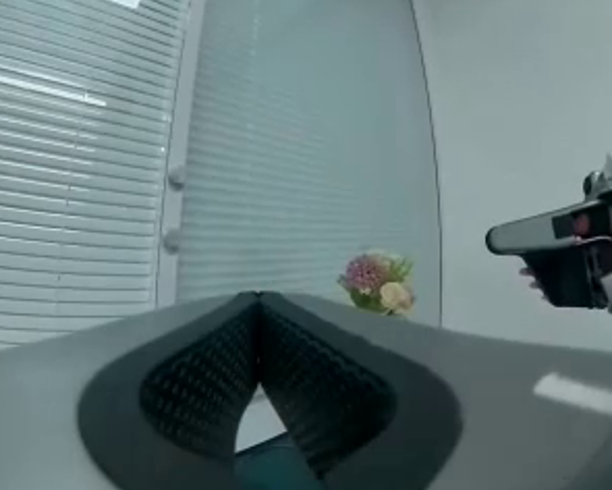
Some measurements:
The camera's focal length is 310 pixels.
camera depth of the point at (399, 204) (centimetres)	104
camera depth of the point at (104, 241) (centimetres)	45
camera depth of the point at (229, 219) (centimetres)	61
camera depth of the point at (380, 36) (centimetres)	99
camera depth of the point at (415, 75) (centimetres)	117
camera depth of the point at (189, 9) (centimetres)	48
